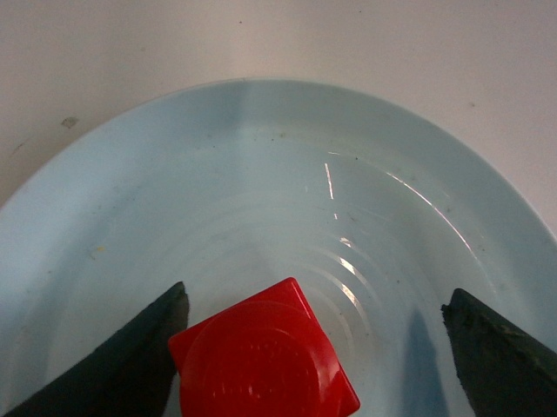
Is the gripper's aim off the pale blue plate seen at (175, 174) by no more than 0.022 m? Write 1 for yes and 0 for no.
0
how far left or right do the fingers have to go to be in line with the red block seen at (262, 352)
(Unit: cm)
1.2 cm left
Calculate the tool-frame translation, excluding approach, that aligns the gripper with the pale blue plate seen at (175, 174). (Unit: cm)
4.9 cm left, then 2.1 cm up
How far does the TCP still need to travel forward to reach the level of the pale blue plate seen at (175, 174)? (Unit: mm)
Roughly 40 mm
